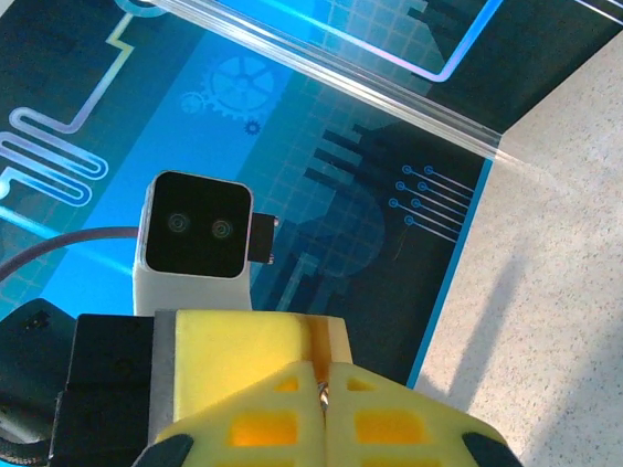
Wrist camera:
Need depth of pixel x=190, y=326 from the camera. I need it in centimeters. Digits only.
10.6
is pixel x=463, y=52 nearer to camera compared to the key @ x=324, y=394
No
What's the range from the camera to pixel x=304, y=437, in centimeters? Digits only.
6.4
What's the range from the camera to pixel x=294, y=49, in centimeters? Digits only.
83.1
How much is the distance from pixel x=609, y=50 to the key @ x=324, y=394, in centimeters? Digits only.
63.3
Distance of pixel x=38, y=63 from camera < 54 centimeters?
No
